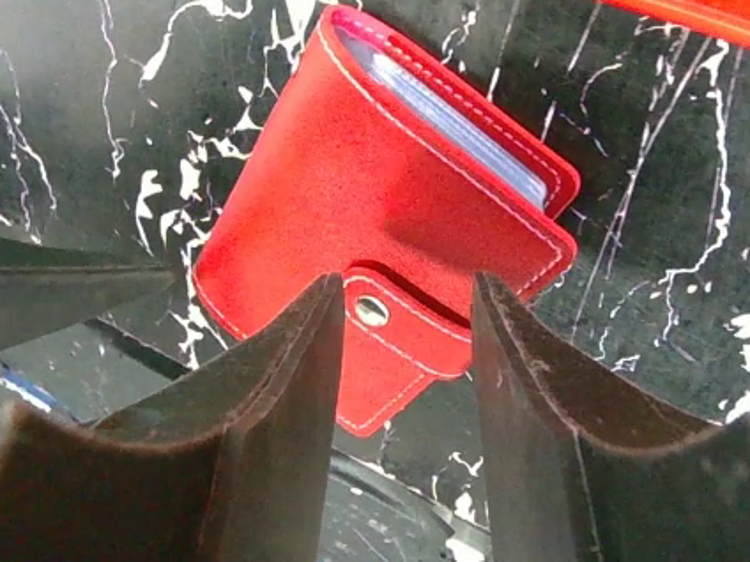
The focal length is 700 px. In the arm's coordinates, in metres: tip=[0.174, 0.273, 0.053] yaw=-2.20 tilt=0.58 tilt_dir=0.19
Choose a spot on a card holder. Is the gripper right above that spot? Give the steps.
Card holder: pixel (386, 174)
Where the gripper would land: (440, 249)
Error right in the image ≈ -0.013 m
Error up in the image ≈ 0.018 m
Image right, in the arm's axes = (cos(yaw), sin(yaw)) = (cos(-2.20), sin(-2.20)) = (-0.589, -0.808)
Image up, in the arm's axes = (-sin(yaw), cos(yaw)) = (0.808, -0.589)
Move = error right · image right + error up · image up = -0.013 · (-0.589, -0.808) + 0.018 · (0.808, -0.589) = (0.022, 0.000) m
Goal = tip + move = (0.174, 0.273) + (0.022, 0.000) = (0.196, 0.273) m
Length of the move = √(0.022² + 0.000²) = 0.022 m
Lined up (within 0.02 m)? 0.022 ≥ 0.02, so no
